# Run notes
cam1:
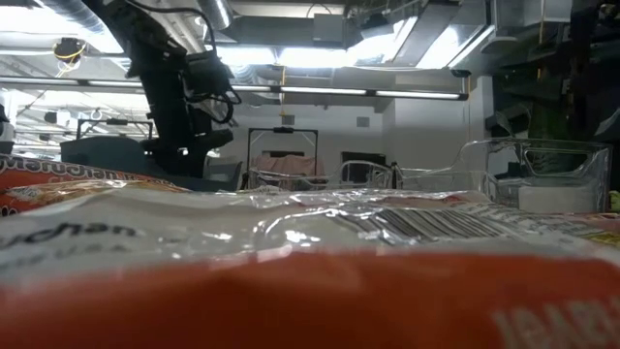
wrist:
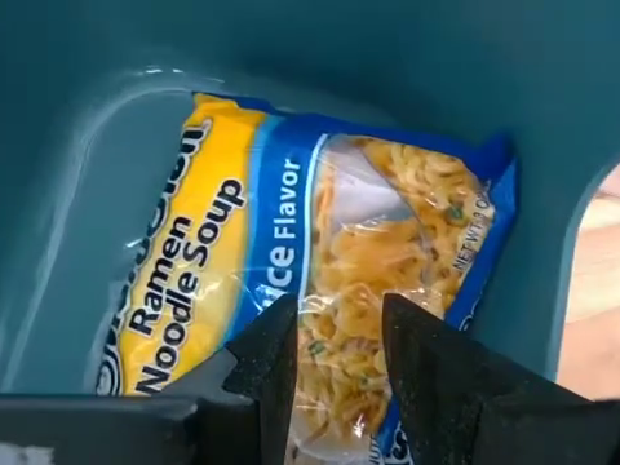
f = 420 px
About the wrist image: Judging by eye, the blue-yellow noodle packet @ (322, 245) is 13.7 cm from the camera.
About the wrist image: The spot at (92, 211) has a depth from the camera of 16.9 cm.
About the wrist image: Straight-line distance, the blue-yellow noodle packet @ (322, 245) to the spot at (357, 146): 3.5 cm.
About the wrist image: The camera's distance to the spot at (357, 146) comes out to 14.0 cm.
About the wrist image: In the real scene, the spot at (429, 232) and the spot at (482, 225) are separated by 1.7 cm, point to point.
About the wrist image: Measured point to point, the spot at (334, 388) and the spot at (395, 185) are 6.7 cm apart.
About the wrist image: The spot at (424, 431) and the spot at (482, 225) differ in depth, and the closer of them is the spot at (424, 431).
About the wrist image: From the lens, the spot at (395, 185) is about 13.8 cm away.
